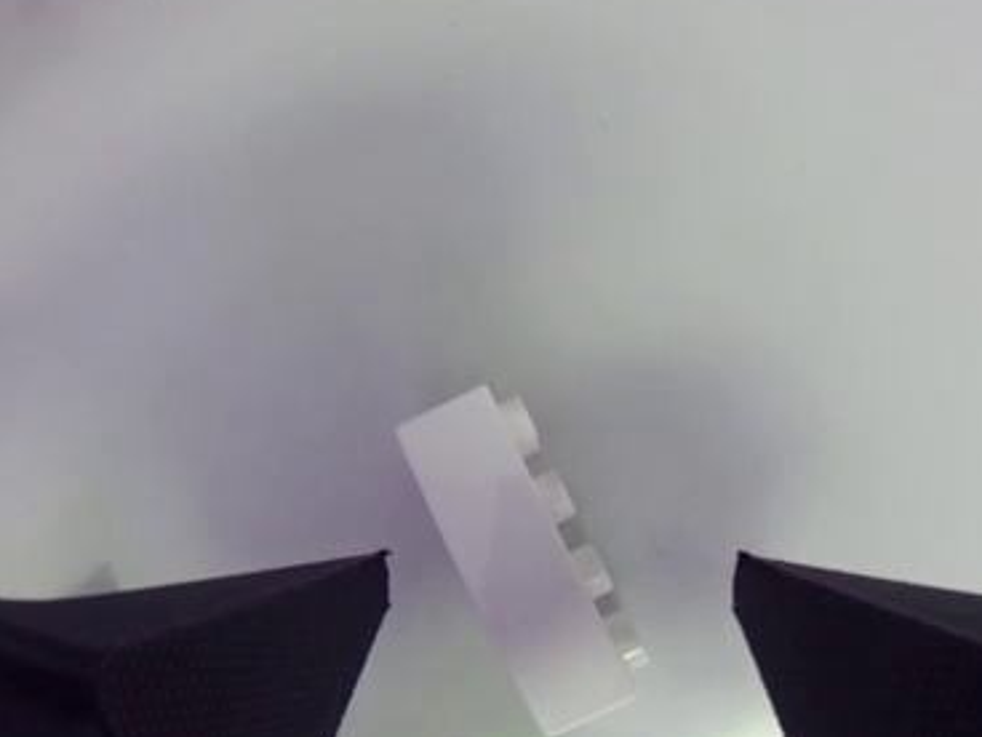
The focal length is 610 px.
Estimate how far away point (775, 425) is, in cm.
14.0
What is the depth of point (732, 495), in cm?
13.6
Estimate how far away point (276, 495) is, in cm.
13.5
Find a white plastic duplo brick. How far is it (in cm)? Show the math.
Location: (500, 508)
Endpoints: (446, 400), (603, 713)
Span in the image = √((603 − 446)² + (713 − 400)²) = 350 px
Physical span ≈ 6.3 cm
Depth = focal length × physical span / span in the image = 610 × 6.3 / 350 = 11.0 cm
